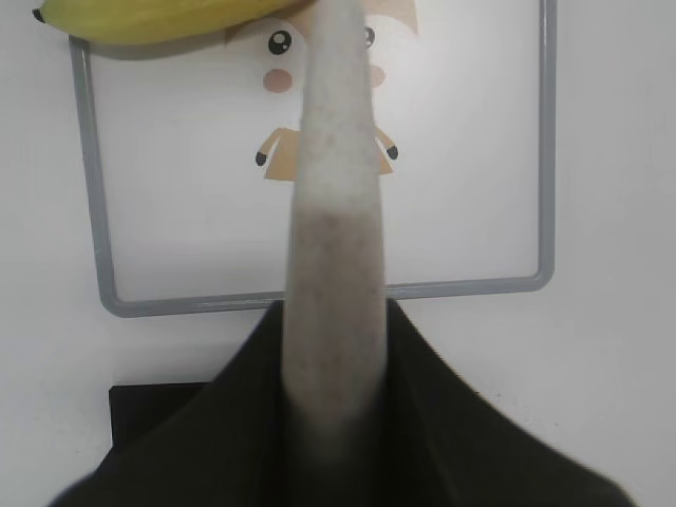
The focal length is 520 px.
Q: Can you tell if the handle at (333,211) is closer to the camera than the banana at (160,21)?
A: Yes.
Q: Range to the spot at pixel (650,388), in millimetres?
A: About 266 millimetres.
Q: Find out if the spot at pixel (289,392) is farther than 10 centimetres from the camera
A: No.
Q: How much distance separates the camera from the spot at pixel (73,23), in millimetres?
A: About 209 millimetres.
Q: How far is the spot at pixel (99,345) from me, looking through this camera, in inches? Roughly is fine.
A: About 10 inches.
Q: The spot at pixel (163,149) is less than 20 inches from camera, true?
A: Yes.
